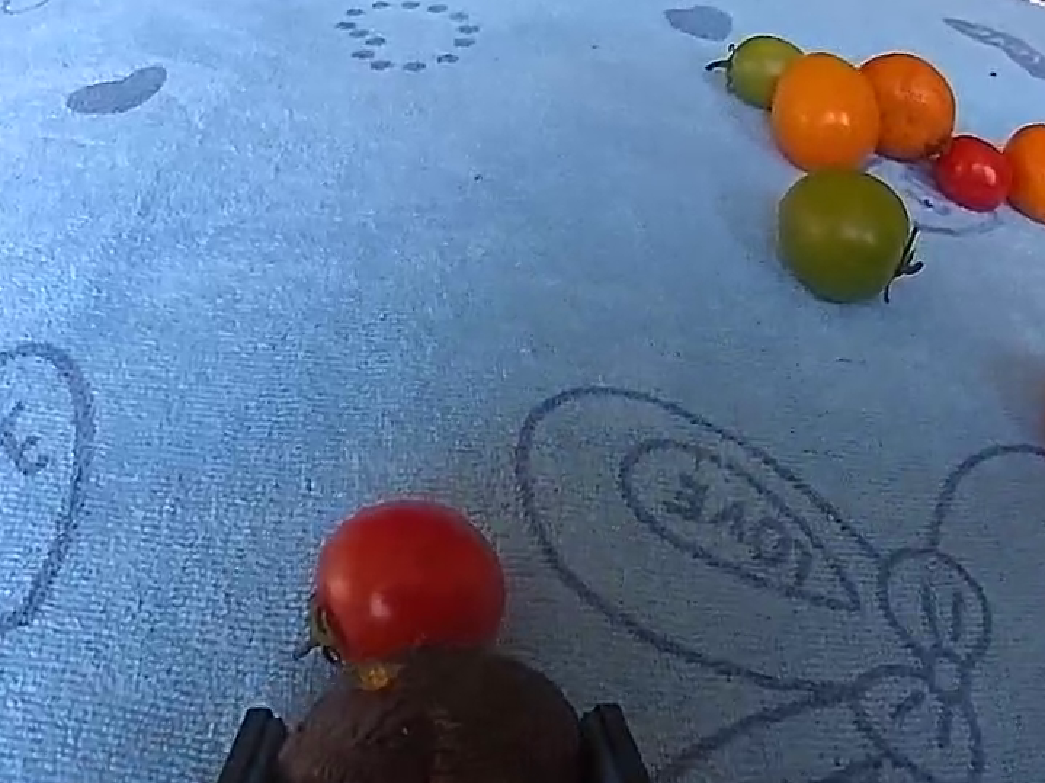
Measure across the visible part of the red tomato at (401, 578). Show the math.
Actual span ≈ 2.8 cm
Edge pixels: (314, 593), (500, 562)
Span in the image = sqrt((500 - 314)^2 + (593 - 562)^2) = 189 px
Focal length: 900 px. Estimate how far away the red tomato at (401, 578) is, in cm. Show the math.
Depth = focal length * actual span / span in the image = 900 * 2.8 / 189 = 13.3 cm
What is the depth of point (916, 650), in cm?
15.0
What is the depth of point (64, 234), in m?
0.207
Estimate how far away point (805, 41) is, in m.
0.326
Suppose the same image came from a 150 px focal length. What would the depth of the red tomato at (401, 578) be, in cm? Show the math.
Depth = focal length * actual span / span in the image = 150 * 2.8 / 189 = 2.2 cm
